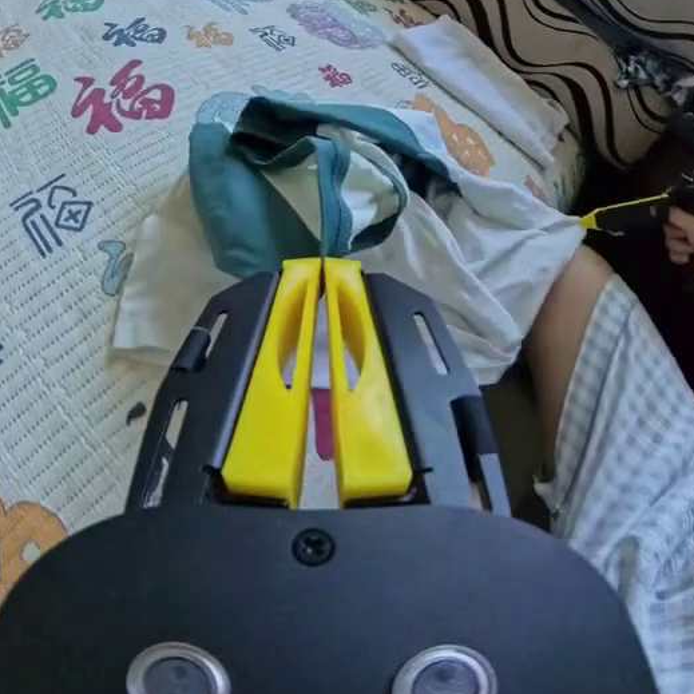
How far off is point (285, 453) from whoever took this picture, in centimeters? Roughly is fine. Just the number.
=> 7
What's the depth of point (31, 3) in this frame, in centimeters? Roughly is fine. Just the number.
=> 25
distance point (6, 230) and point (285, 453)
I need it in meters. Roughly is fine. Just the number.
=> 0.32
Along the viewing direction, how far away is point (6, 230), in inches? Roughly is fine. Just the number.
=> 9
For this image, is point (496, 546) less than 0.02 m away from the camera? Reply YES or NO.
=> NO
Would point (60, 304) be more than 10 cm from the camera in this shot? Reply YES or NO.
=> YES
